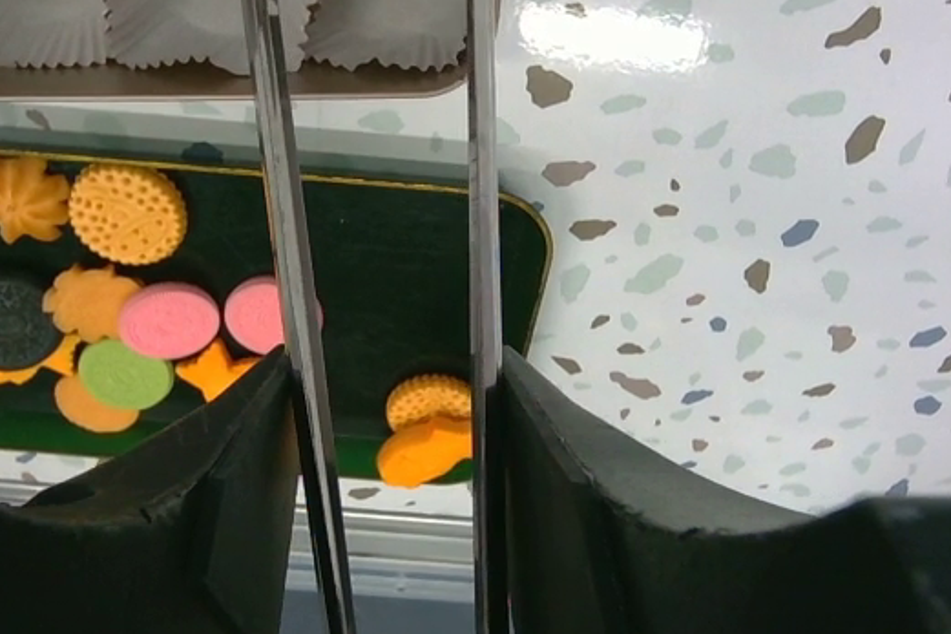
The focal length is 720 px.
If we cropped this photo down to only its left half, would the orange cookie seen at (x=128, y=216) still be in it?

Yes

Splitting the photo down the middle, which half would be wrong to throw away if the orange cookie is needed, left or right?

Left

